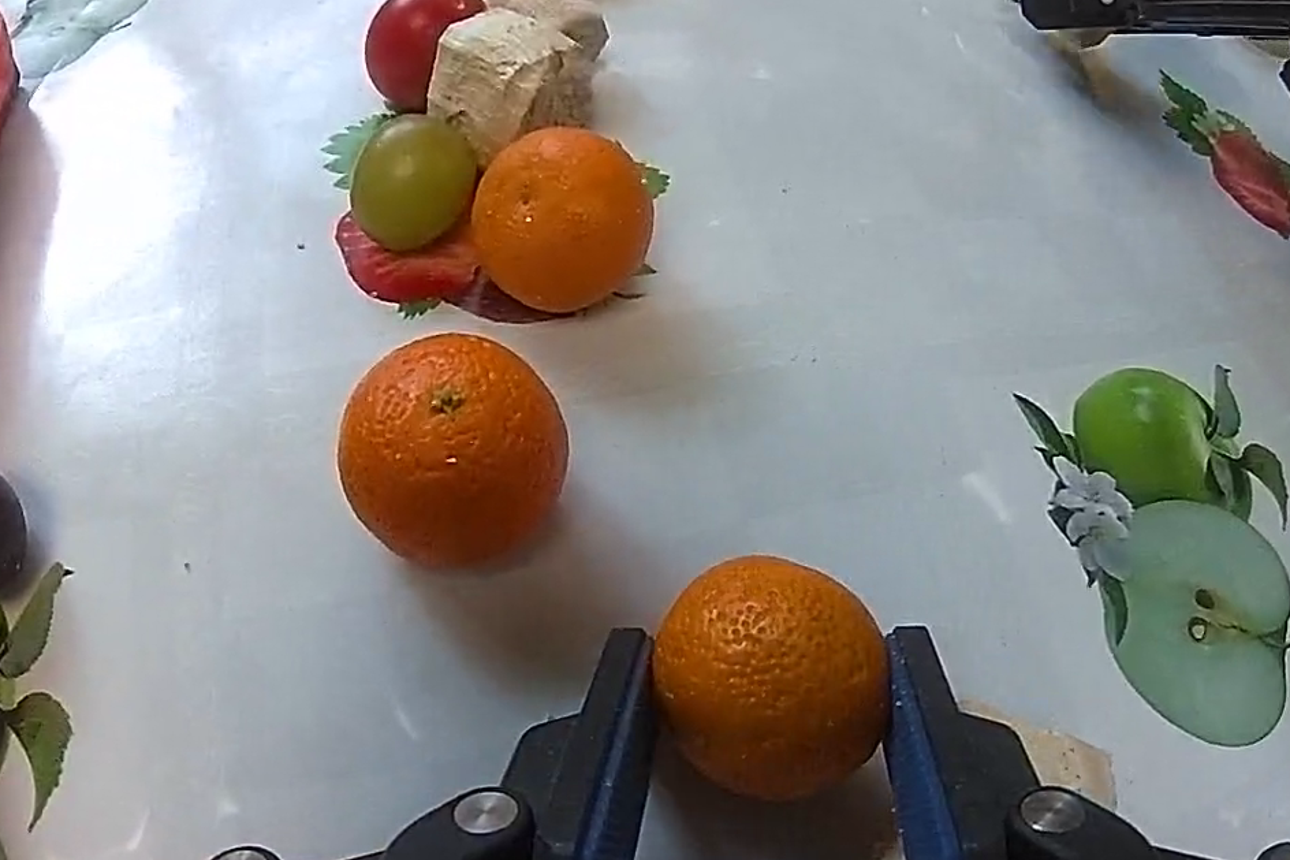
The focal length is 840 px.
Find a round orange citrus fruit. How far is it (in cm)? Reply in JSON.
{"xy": [560, 207], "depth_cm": 14.2}
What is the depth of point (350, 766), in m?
0.111
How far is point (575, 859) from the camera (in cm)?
7.4
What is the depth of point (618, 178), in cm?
14.7
